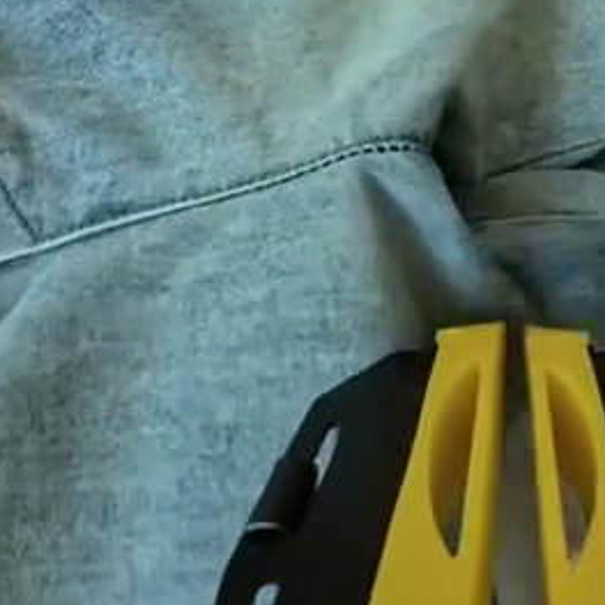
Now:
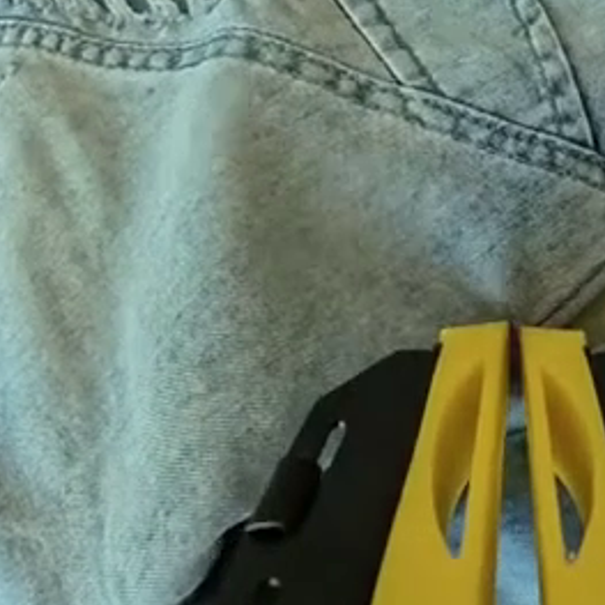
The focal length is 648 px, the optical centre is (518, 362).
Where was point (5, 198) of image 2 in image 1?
out of view
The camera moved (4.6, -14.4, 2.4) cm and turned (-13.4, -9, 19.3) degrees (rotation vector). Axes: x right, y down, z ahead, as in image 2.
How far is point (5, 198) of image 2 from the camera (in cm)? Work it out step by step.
Same point in image 1: out of view, so can't triangulate
Estimated depth: about 15.9 cm
